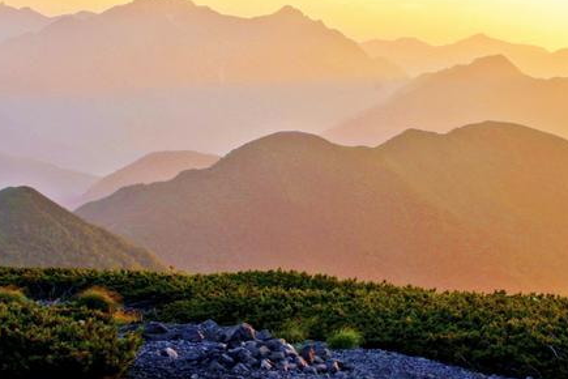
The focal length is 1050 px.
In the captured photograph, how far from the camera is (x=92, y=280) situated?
31.2 meters

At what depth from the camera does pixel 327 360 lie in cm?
2145

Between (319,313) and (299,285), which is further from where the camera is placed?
(299,285)

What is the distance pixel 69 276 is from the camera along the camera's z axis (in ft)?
105

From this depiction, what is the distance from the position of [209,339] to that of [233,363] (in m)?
2.85

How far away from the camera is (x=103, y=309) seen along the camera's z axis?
25910 mm

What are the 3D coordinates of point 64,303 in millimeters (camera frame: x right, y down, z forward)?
(-5344, 2809, 26237)

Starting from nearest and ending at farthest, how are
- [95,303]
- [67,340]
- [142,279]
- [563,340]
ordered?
[67,340]
[563,340]
[95,303]
[142,279]

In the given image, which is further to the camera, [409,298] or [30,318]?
[409,298]

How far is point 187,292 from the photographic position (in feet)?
93.7

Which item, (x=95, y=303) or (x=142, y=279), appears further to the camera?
(x=142, y=279)

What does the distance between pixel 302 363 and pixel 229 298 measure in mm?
6230

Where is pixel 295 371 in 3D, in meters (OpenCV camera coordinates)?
(0.24, 3.53, 20.39)

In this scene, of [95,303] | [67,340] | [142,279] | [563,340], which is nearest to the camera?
[67,340]

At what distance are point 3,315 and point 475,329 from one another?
10.4 m

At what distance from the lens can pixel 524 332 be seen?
22.8m

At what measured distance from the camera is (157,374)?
1895 centimetres

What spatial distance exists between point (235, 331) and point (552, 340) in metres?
6.69

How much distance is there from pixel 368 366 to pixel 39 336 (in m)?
7.02

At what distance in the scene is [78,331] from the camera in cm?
1836

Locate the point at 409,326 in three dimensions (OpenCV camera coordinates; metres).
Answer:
(2.91, 3.17, 24.19)

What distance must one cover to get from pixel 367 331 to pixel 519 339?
12.0ft

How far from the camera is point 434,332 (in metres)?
23.6
